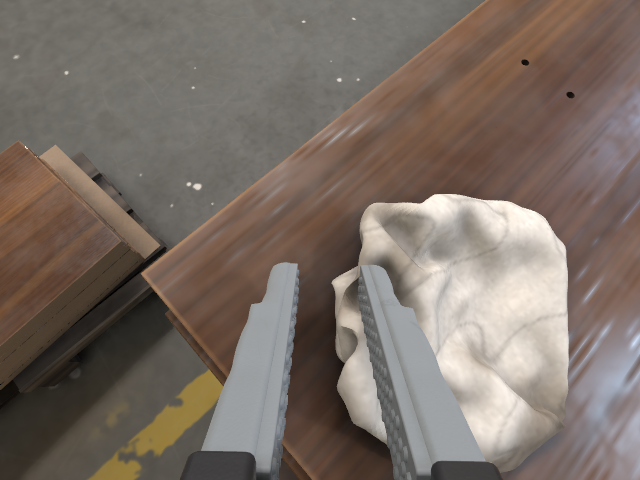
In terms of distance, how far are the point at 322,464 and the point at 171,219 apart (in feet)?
3.366

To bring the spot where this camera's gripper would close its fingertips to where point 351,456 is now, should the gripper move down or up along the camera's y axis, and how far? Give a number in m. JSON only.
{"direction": "down", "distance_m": 0.076}

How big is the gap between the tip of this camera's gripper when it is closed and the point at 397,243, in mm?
36

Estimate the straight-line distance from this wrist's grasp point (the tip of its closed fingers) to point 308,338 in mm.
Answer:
33

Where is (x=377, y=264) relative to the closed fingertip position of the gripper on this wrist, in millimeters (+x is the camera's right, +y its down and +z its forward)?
(22, -7, 2)

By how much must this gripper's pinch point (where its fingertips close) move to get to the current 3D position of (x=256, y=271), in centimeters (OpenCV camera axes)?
(-3.6, -0.2, 2.3)

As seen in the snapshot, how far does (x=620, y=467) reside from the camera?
167 millimetres

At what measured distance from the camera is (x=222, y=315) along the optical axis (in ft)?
0.599

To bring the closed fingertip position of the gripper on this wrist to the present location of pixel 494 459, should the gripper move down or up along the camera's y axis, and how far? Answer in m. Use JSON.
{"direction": "down", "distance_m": 0.071}

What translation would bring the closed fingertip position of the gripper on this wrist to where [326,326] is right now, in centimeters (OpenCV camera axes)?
(-0.1, 2.4, 1.5)

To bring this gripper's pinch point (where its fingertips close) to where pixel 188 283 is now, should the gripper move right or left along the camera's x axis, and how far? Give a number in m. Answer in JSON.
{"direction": "left", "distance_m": 0.069}

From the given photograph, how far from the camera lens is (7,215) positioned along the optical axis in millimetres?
791

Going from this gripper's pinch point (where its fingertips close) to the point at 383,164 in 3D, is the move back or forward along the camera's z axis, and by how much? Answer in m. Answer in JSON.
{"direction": "forward", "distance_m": 0.047}

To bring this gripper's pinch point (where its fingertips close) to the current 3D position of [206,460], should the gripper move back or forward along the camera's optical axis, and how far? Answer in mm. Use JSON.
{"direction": "back", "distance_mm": 100}

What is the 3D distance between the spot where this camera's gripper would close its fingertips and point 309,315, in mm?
27

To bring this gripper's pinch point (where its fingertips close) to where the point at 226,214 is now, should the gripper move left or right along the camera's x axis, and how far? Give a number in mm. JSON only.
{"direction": "left", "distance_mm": 54}

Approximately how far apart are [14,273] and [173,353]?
38.6 centimetres

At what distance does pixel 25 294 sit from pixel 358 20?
1.317 meters

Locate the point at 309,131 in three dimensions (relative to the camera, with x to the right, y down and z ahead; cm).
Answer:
(-3.4, -34.6, 119.9)

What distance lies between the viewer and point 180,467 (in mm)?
875
